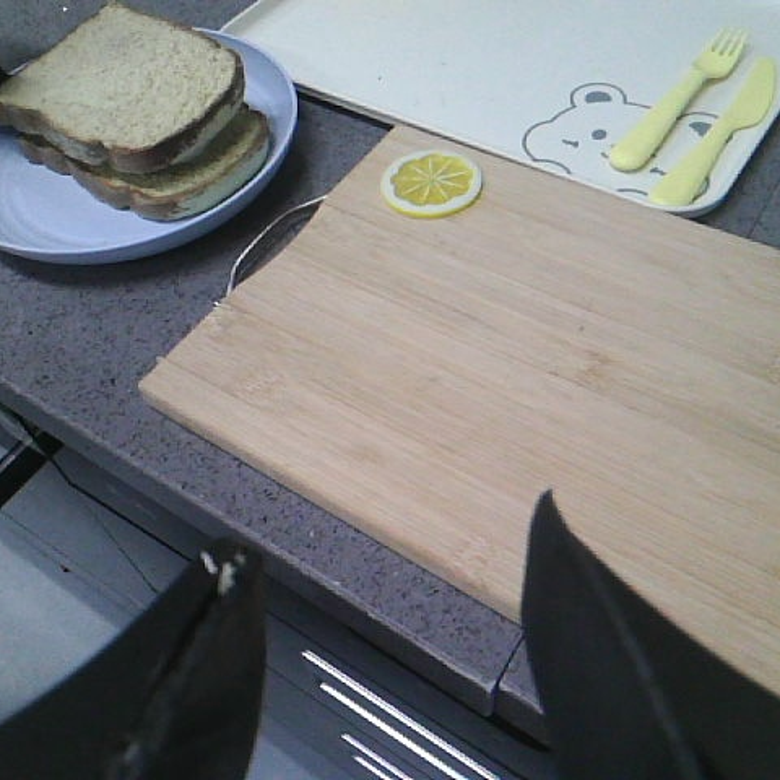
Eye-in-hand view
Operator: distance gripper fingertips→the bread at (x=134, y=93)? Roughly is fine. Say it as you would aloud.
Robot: Four hundred thirty-five millimetres.
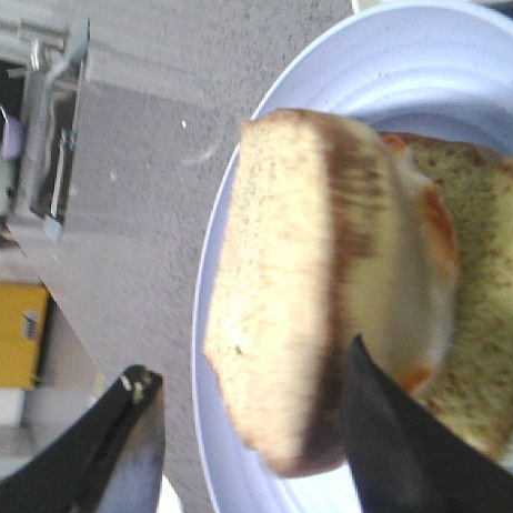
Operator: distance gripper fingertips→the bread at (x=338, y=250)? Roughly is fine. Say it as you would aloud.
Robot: Forty-three millimetres.
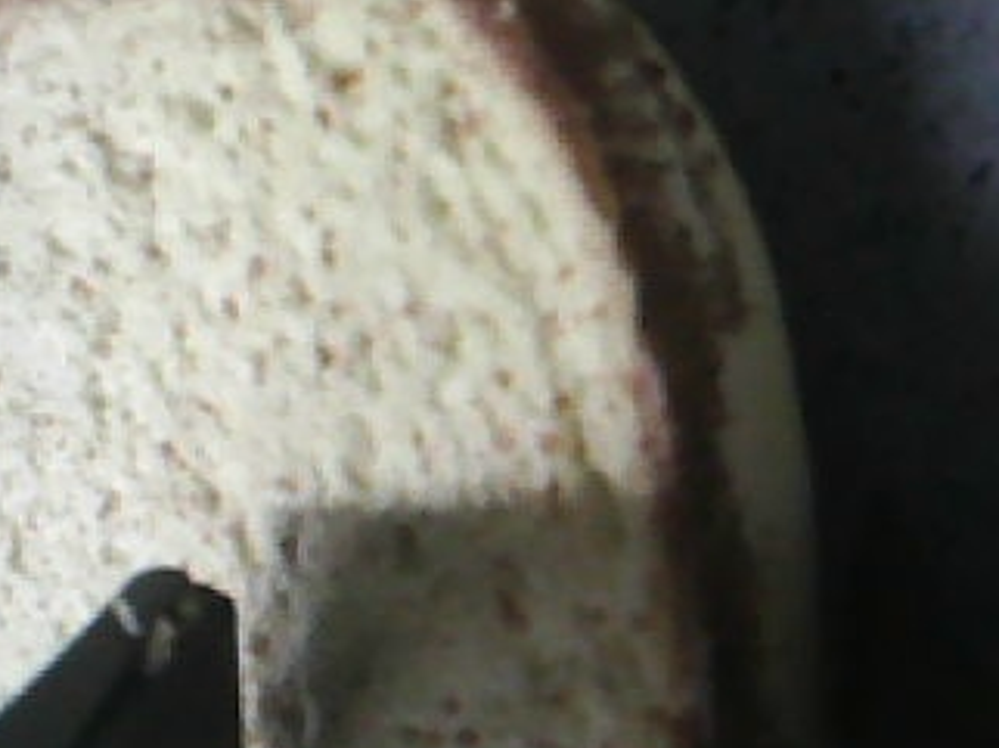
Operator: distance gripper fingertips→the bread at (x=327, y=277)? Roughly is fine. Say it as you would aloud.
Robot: Thirty-five millimetres.
